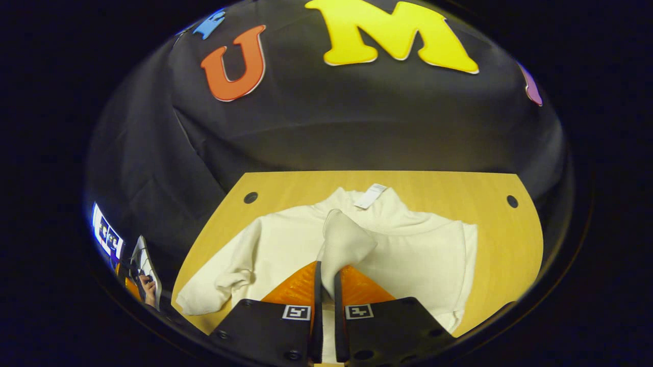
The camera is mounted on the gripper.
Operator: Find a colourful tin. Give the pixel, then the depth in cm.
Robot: I can't see the colourful tin here.
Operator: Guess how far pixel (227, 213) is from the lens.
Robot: about 47.3 cm
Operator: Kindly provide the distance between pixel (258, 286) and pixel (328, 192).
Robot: about 32.9 cm
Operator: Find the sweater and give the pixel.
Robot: (418, 255)
